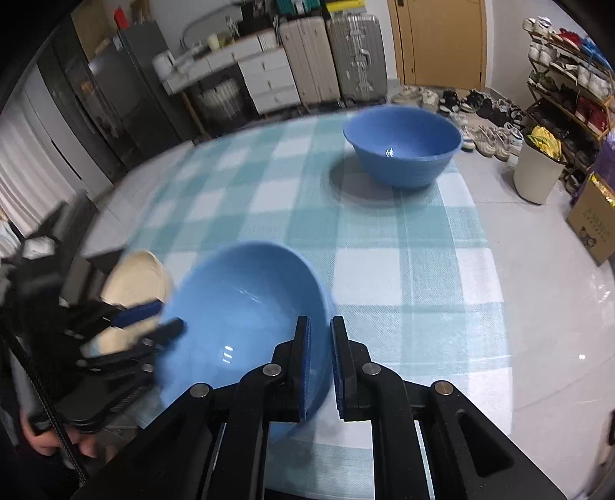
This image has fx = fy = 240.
Q1. Tell me the distance from the camera to the point at (360,290). Report lengths in centimeters. No need to be exact. Number only.
A1. 26

Q2. What distance is the point at (420,395) from the camera at, in centimeters? No need to be exact. Number only.
A2. 7

Q3. Which of the point at (318,106) or the point at (339,73) is the shorter distance from the camera?
A3. point at (339,73)

Q4. which is nearer, the point at (302,337) or the point at (350,210)
A4. point at (302,337)

Q5. How far does the point at (359,72) lie from the point of view of this shot, in centimeters? No need to be exact. Number only.
A5. 118

